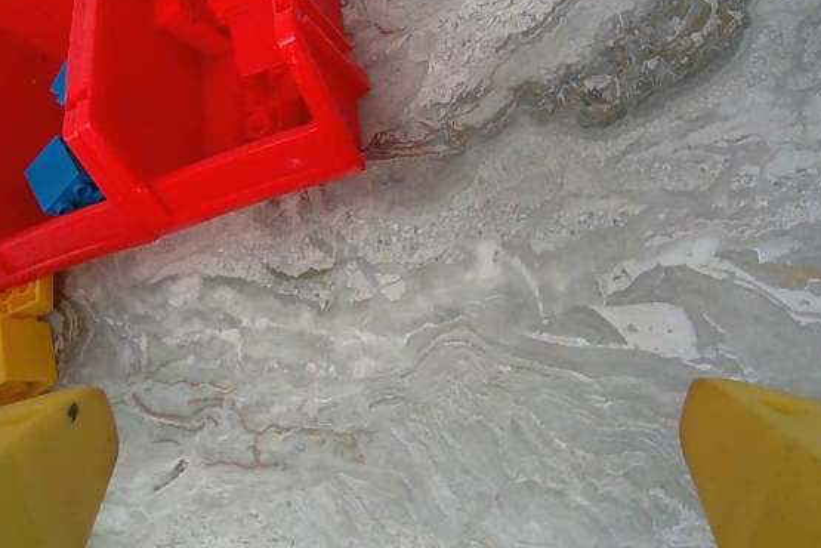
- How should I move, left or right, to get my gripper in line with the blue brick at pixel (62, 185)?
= left
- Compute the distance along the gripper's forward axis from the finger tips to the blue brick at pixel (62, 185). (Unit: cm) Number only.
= 23.4
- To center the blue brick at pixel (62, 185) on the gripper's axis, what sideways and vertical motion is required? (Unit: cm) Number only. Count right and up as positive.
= (-19.1, -6.6)
